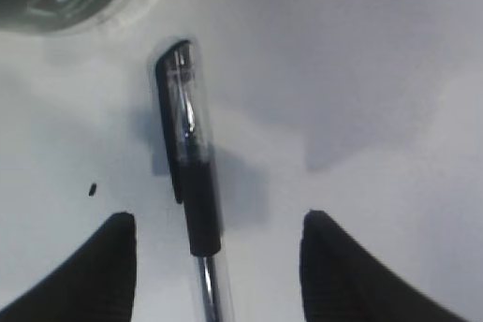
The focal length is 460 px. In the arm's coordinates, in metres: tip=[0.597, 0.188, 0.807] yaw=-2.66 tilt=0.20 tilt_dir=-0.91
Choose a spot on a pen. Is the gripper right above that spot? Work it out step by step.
Pen: at (184, 115)
Going straight down, the gripper lands at: (221, 211)
Gap right in the image: about -0.011 m
Gap up in the image: about 0.031 m
Image right, in the arm's axes = (cos(yaw), sin(yaw)) = (cos(-2.66), sin(-2.66)) = (-0.886, -0.463)
Image up, in the arm's axes = (-sin(yaw), cos(yaw)) = (0.463, -0.886)
Move = gap right * image right + gap up * image up = -0.011 * (-0.886, -0.463) + 0.031 * (0.463, -0.886) = (0.024, -0.022) m
Goal = tip + move = (0.597, 0.188) + (0.024, -0.022) = (0.621, 0.166) m
Distance to move = sqrt(0.024^2 + (-0.022)^2) = 0.033 m
Lined up (within 0.02 m)? 0.033 >= 0.02, so no
